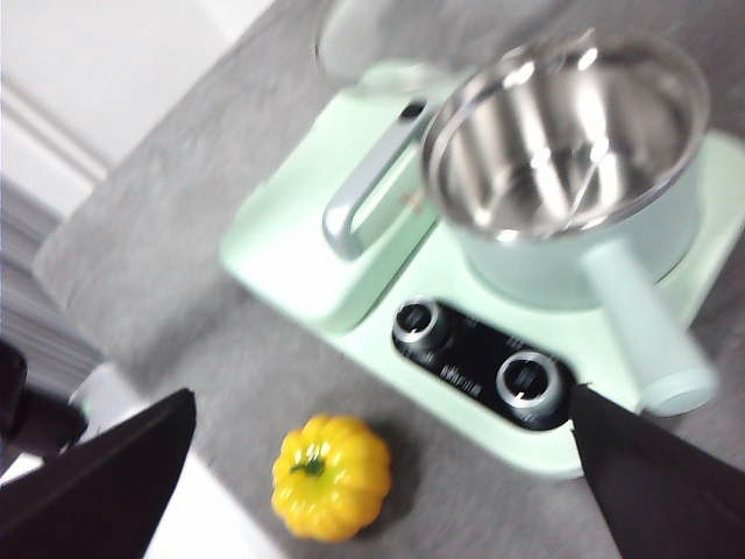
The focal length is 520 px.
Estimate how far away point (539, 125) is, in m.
0.323
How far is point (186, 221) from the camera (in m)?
0.666
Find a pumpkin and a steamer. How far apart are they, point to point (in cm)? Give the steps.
Pumpkin: pixel (332, 478), depth ≈ 34.3 cm
Steamer: pixel (570, 140), depth ≈ 31.8 cm
Gap in the image plane ≈ 25.9 cm
Depth gap = 34.3 − 31.8 = 2.5 cm
Total distance = √(gap in the image plane² + depth gap²) = √(25.9² + 2.5²) = 26.0 cm
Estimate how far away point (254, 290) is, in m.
0.437
